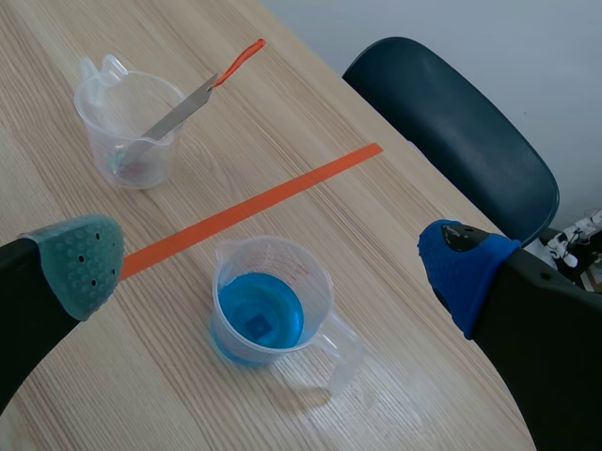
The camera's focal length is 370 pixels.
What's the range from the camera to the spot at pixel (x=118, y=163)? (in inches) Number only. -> 13.2
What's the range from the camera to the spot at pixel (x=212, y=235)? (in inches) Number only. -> 15.1
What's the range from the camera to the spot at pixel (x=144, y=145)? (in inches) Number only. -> 12.4
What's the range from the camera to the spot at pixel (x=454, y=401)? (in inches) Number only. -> 14.8
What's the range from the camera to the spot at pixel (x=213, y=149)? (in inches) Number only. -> 17.7
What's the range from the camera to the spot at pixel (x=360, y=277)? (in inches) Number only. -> 16.6
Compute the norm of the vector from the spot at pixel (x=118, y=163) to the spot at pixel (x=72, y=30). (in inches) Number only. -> 11.0
